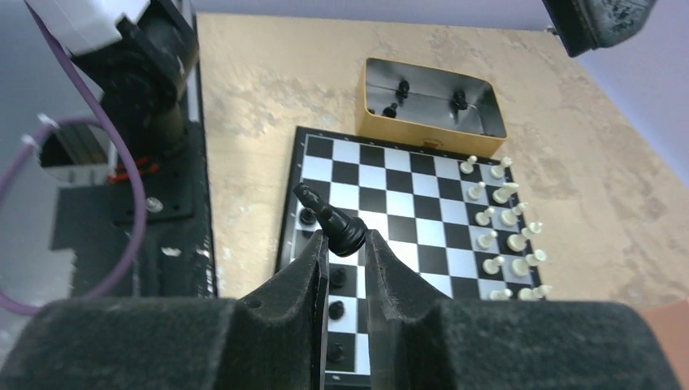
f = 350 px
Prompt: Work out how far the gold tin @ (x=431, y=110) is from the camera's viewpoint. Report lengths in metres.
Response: 0.513

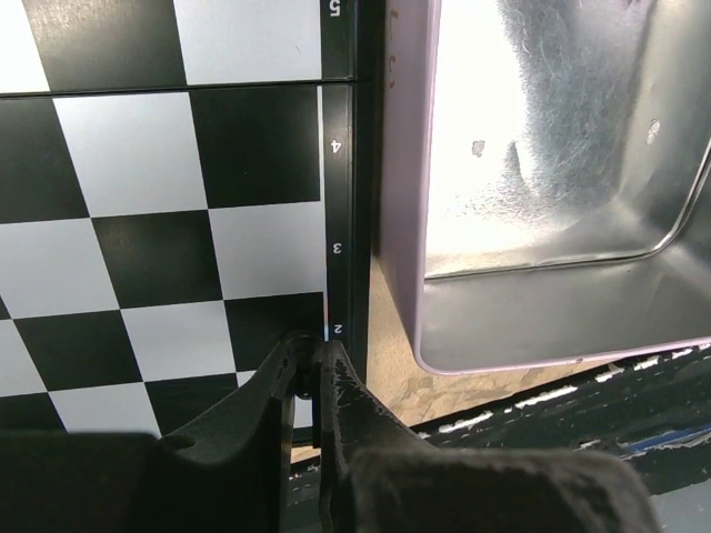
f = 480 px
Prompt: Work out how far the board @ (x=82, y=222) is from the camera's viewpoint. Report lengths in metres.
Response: 0.127

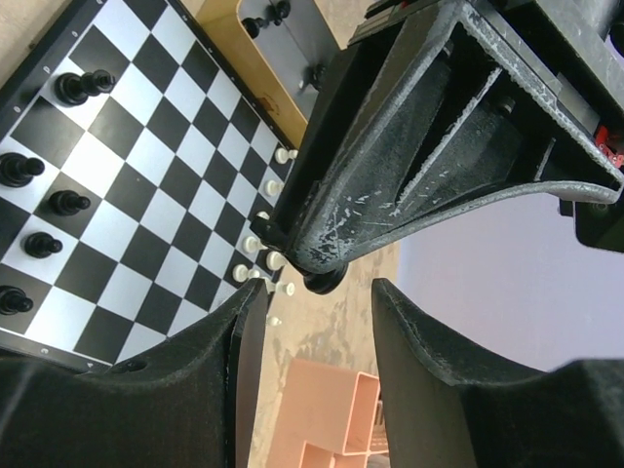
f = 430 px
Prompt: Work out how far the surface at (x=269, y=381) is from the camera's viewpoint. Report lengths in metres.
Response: 0.462

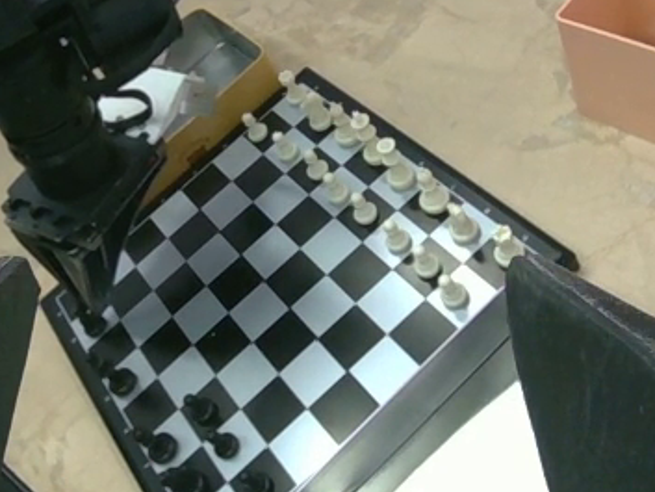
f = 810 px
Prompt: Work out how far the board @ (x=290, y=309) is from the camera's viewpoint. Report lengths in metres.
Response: 0.526

